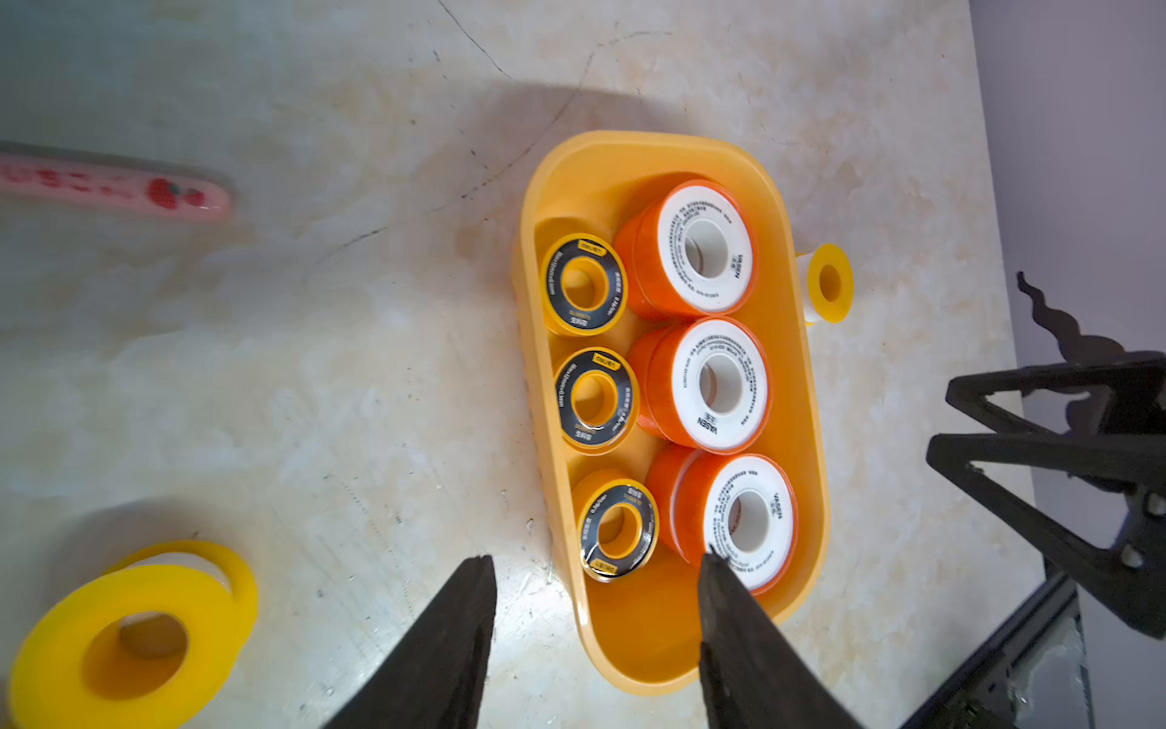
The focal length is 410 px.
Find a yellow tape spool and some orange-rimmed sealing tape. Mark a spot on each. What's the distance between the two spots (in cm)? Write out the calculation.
Yellow tape spool: pixel (823, 266), depth ≈ 31.8 cm
Orange-rimmed sealing tape: pixel (686, 246), depth ≈ 23.5 cm
Gap across the image ≈ 12.7 cm
Depth gap = 31.8 - 23.5 = 8.3 cm
Straight-line distance = √(gap across the image² + depth gap²) = √(12.7² + 8.3²) = 15.2 cm
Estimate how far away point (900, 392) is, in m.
0.378
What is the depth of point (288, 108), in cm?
18.4
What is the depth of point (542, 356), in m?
0.164
